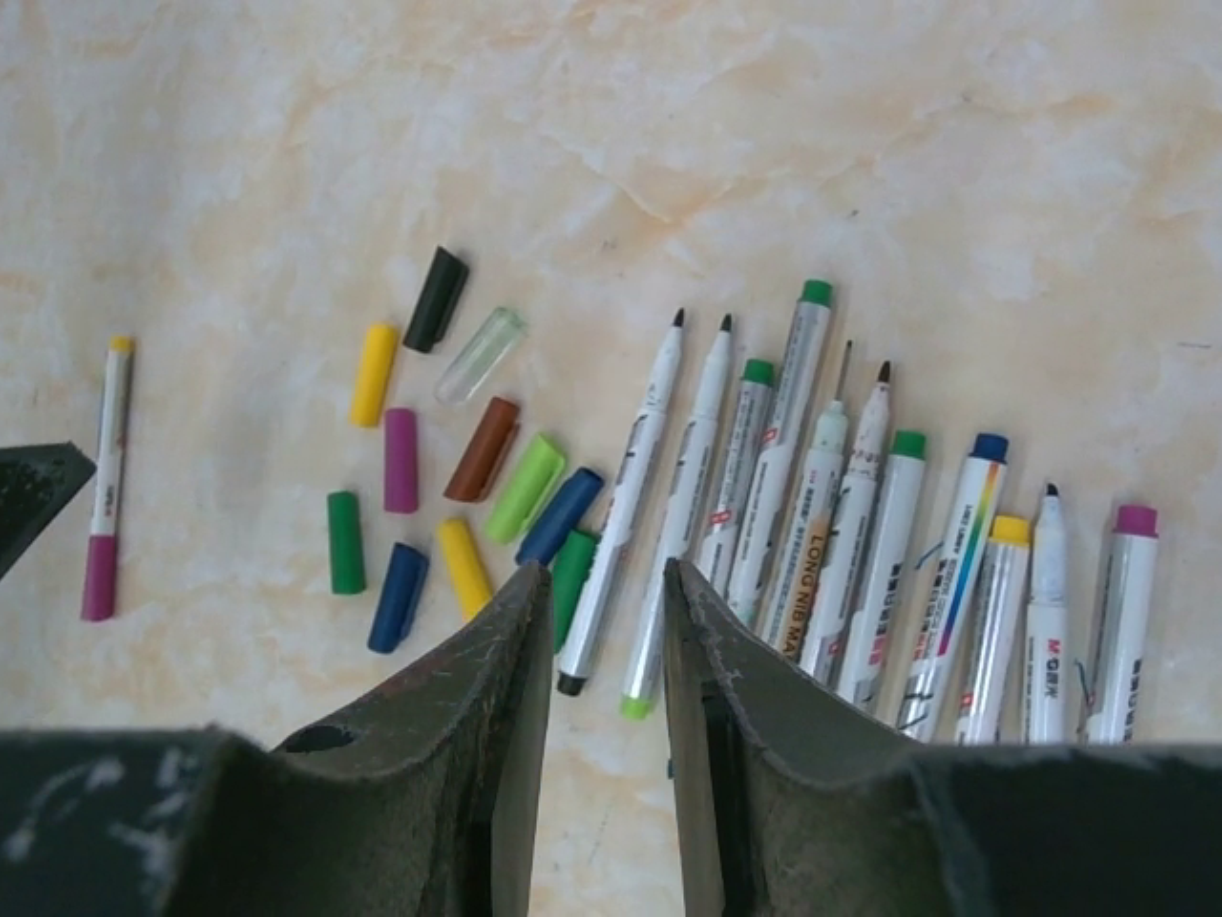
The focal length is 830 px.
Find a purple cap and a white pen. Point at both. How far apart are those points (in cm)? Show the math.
Purple cap: pixel (396, 419), depth ~ 32.3 cm
White pen: pixel (577, 660), depth ~ 27.7 cm
Offset in the image plane ~ 11.1 cm
Depth offset = 32.3 - 27.7 = 4.6 cm
Straight-line distance = sqrt(offset in the image plane**2 + depth offset**2) = sqrt(11.1**2 + 4.6**2) = 12.0 cm
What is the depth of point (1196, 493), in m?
0.213
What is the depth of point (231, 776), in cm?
3.4
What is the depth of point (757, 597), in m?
0.256
